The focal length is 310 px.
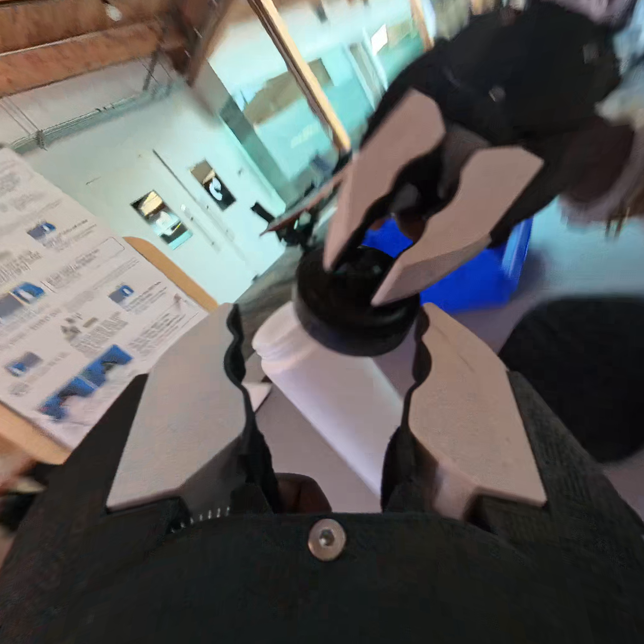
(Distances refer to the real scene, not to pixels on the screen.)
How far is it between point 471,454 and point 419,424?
0.012 metres

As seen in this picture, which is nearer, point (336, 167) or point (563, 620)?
point (563, 620)

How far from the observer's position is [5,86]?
3.211 m

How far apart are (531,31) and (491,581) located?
20.4 cm

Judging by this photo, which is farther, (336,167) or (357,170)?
(336,167)

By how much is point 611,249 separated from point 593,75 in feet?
1.067

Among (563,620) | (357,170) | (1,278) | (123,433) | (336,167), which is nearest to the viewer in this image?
(563,620)

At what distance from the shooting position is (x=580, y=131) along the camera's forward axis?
0.130 metres

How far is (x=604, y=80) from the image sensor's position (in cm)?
12.9

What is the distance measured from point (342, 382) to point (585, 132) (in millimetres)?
183

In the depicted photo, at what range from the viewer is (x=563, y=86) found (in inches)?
5.18

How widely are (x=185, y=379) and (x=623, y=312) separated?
1.194 ft

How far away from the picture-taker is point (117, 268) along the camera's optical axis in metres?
0.541

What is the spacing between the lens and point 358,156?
5.67 inches

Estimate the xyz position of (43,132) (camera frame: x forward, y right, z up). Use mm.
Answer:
(3614, -3142, 2124)

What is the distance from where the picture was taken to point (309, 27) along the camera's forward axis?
16.344 feet

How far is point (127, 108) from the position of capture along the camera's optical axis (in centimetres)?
440.2

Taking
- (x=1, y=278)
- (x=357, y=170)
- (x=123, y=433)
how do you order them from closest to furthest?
(x=123, y=433) < (x=357, y=170) < (x=1, y=278)

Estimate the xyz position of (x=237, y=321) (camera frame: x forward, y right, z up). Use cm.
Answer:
(12.0, -3.3, 0.0)

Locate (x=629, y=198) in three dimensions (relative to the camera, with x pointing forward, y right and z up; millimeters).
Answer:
(193, 195, 78)

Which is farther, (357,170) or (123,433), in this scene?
(357,170)

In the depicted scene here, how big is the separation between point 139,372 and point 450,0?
22.554 feet

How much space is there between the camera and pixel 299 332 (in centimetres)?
21.0
